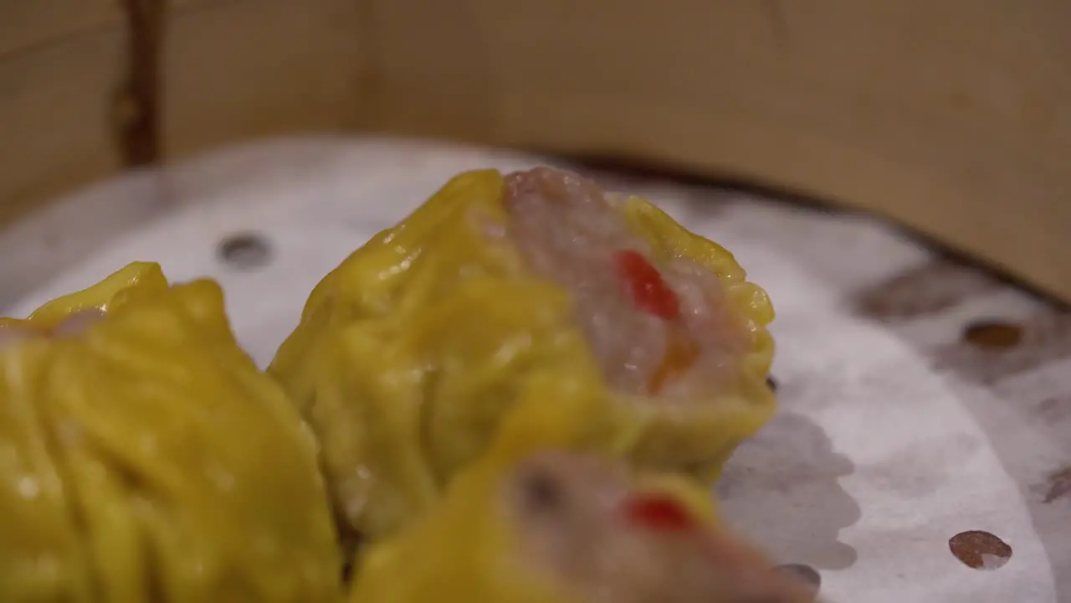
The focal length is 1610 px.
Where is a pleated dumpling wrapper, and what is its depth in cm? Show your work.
Pixel: (517, 323)
Opposite edges: (269, 370), (770, 306)
Span in the image = √((770 − 269)² + (370 − 306)²) = 505 px
Real span ≈ 4.2 cm
Depth = focal length × real span / span in the image = 1610 × 4.2 / 505 = 13.4 cm
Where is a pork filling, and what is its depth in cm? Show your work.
Pixel: (624, 287)
Opposite edges: (511, 174), (719, 386)
Span in the image = √((719 − 511)² + (386 − 174)²) = 297 px
Real span ≈ 2.5 cm
Depth = focal length × real span / span in the image = 1610 × 2.5 / 297 = 13.6 cm
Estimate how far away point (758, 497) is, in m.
0.159
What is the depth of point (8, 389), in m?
0.125
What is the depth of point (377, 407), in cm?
13.2
